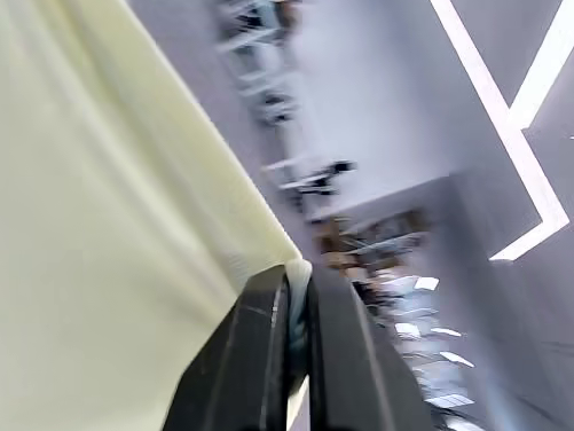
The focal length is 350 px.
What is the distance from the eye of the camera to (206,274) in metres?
0.10

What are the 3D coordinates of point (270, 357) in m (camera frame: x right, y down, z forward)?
(-0.003, 0.025, 0.059)

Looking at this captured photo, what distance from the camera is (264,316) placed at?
67 mm

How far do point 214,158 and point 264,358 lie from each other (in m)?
0.07

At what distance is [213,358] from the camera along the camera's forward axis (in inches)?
2.40

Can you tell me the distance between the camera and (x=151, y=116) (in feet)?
0.38

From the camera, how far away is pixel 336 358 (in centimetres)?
5.9

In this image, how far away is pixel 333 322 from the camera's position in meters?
0.07

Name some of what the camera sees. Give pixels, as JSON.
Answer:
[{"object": "T-shirt", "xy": [63, 253]}]

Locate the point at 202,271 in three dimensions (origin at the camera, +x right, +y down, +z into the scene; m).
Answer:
(-0.026, 0.017, 0.105)

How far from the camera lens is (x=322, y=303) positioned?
70 mm

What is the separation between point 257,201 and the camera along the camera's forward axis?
0.340 ft
